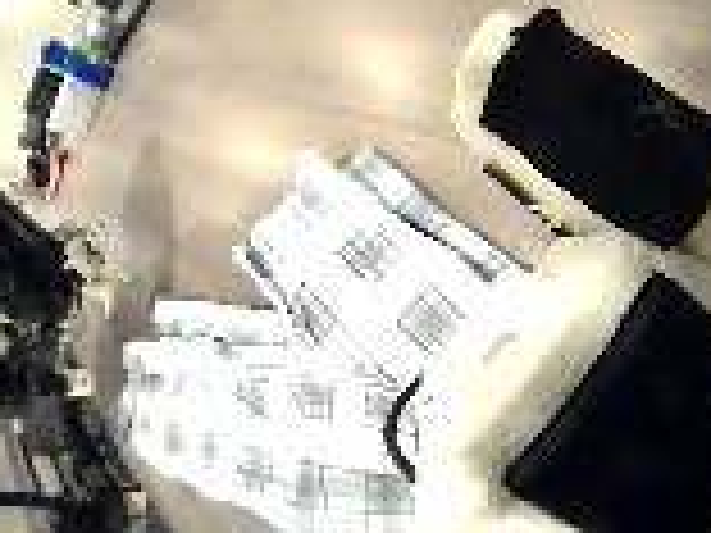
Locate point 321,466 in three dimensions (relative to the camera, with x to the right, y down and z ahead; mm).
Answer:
(-27, 146, 237)

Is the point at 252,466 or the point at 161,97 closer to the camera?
the point at 252,466

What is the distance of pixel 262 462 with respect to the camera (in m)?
0.27

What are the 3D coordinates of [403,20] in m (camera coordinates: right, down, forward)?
(0.038, -0.220, 0.257)

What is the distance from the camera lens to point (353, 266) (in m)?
0.24

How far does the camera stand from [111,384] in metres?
0.53

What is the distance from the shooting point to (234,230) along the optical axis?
0.35 meters

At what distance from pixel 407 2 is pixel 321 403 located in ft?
1.15

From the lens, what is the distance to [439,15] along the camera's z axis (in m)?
0.24

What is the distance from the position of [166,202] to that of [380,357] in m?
0.39

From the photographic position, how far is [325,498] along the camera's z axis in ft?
0.74

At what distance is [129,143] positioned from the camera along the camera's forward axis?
0.58 m

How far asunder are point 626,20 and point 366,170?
22.8 centimetres

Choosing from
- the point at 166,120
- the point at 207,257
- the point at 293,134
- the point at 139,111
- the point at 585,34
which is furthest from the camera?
the point at 139,111

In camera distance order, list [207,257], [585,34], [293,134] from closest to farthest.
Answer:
[585,34]
[293,134]
[207,257]

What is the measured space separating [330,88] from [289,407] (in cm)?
27.8

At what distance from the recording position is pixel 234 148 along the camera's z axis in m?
0.37

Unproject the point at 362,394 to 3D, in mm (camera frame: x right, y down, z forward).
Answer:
(3, 87, 231)

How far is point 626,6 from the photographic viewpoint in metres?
0.15

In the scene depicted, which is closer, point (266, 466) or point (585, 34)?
point (585, 34)

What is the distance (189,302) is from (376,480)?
0.26 metres

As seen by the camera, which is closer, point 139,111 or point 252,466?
point 252,466

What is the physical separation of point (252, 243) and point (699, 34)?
0.37m
